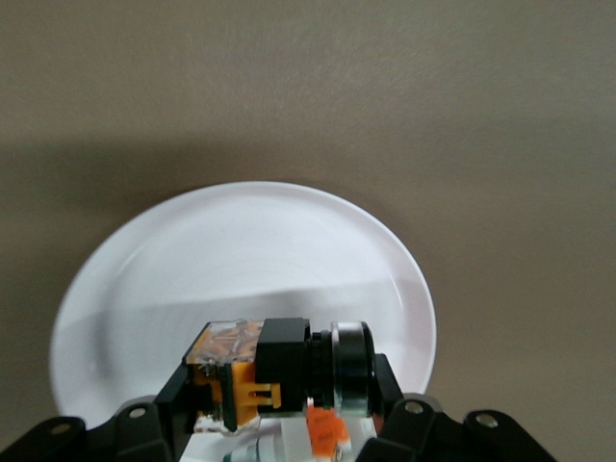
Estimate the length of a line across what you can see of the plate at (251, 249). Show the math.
Physical size ~ 16.7 cm
Edge pixels: (58, 316), (423, 277)
Apparent size = sqrt((423 - 58)**2 + (316 - 277)**2) = 367 px
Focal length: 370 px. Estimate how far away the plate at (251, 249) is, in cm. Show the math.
Depth = focal length * physical size / apparent size = 370 * 16.7 / 367 = 16.8 cm
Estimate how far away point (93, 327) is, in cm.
17.1
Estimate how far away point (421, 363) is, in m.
0.203
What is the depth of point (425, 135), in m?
0.183
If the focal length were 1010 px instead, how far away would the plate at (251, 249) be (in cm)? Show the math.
Depth = focal length * physical size / apparent size = 1010 * 16.7 / 367 = 46.0 cm
